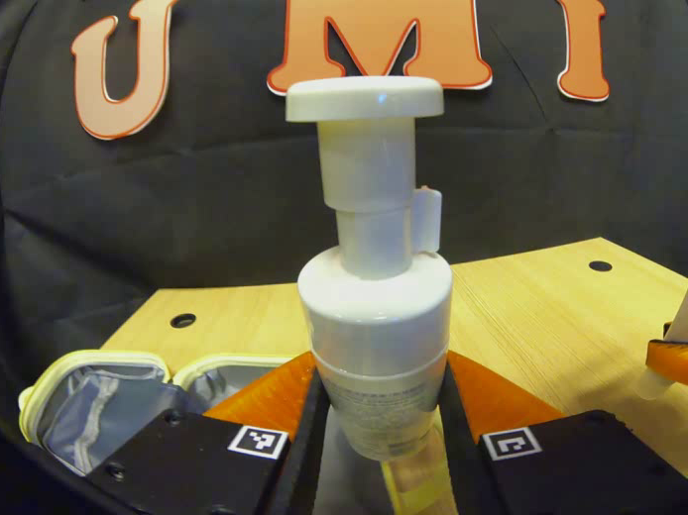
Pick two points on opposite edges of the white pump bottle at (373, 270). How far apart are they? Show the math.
Physical span ~ 4.8 cm
Edges: (299, 274), (449, 266)
Span in the image = sqrt((449 - 299)**2 + (274 - 266)**2) = 150 px
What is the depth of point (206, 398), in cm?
26.3
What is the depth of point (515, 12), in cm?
43.1
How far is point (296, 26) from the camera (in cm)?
40.0
